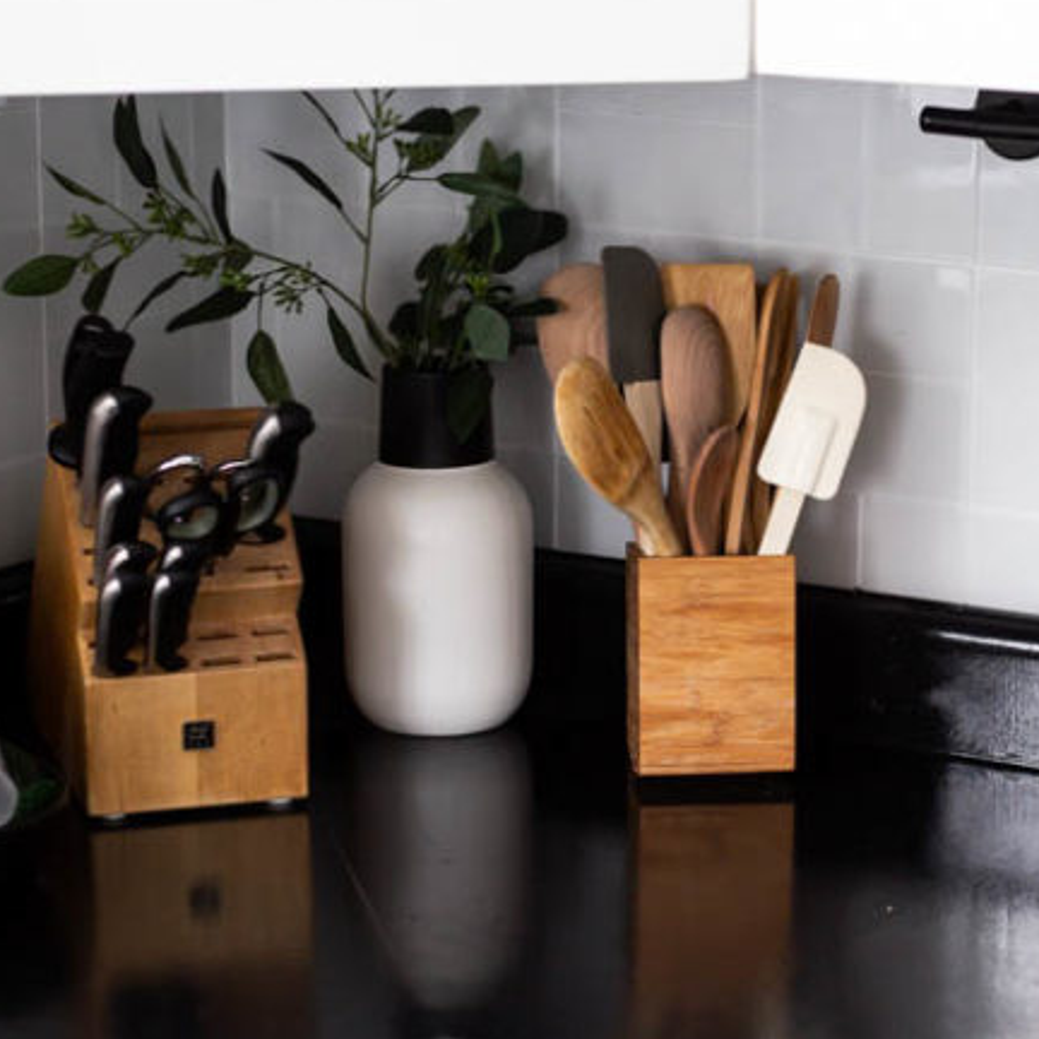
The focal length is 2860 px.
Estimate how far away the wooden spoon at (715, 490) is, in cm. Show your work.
Opposite edges: (720, 427), (699, 557)
True size across the line of sight ≈ 8.8 cm
Size in the image = √((720 - 699)² + (557 - 427)²) = 132 px
Distance = focal length · true size / size in the image = 2860 · 8.8 / 132 = 190.7 cm
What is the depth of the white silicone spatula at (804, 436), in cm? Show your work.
Opposite edges: (842, 353), (768, 556)
True size across the line of sight ≈ 14.3 cm
Size in the image = √((842 - 768)² + (556 - 353)²) = 216 px
Distance = focal length · true size / size in the image = 2860 · 14.3 / 216 = 189.3 cm
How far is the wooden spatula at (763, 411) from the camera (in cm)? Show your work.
Opposite edges: (785, 270), (741, 555)
True size across the line of sight ≈ 19.5 cm
Size in the image = √((785 - 741)² + (555 - 270)²) = 288 px
Distance = focal length · true size / size in the image = 2860 · 19.5 / 288 = 193.6 cm
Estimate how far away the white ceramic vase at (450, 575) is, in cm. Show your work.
Opposite edges: (438, 372), (436, 740)
True size across the line of sight ≈ 25.5 cm
Size in the image = √((438 - 436)² + (740 - 372)²) = 368 px
Distance = focal length · true size / size in the image = 2860 · 25.5 / 368 = 198.2 cm
